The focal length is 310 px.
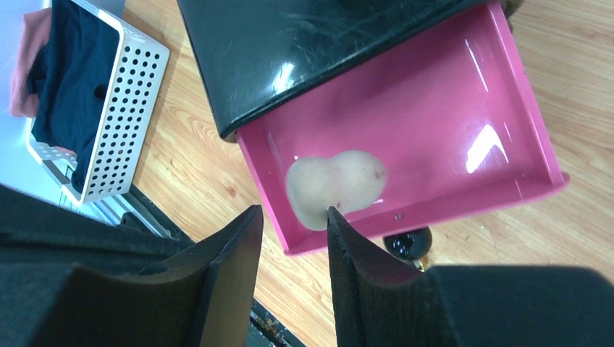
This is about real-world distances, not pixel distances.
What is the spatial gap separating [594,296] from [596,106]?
31.2 centimetres

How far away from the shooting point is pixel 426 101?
19.6 centimetres

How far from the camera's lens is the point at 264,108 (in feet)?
0.62

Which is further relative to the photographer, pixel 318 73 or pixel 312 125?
pixel 312 125

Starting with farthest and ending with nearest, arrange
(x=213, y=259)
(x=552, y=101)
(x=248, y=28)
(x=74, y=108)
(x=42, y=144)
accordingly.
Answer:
1. (x=42, y=144)
2. (x=74, y=108)
3. (x=552, y=101)
4. (x=248, y=28)
5. (x=213, y=259)

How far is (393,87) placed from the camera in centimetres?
20.3

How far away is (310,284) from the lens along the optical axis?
0.40m

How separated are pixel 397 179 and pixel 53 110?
59.3 cm

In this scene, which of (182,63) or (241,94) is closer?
(241,94)

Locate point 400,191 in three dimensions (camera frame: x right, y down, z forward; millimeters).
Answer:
(66, 14, 213)

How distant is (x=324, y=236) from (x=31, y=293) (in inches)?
8.37

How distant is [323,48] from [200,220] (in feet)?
1.27

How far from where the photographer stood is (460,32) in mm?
179

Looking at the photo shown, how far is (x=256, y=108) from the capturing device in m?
0.19

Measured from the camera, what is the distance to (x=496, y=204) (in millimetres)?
163

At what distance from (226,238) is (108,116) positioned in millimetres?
446

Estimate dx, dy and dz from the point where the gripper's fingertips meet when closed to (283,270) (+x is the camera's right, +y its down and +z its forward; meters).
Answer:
(-0.022, 0.113, 0.268)

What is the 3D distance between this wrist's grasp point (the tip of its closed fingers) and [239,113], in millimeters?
81

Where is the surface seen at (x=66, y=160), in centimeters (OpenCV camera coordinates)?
(-43.0, -2.0, 55.8)

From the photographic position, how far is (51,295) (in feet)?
0.10

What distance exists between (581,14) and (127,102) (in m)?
0.53

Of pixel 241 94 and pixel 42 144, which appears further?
pixel 42 144

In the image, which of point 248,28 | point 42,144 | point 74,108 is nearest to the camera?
point 248,28

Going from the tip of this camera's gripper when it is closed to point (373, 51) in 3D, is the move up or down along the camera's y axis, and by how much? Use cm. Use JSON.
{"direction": "up", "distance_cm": 7.9}

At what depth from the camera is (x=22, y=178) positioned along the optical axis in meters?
0.60

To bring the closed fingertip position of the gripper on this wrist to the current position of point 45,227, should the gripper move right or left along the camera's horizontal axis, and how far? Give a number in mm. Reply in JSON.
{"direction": "left", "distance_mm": 72}

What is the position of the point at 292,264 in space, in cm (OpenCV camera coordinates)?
(-1.5, 12.2, 40.9)
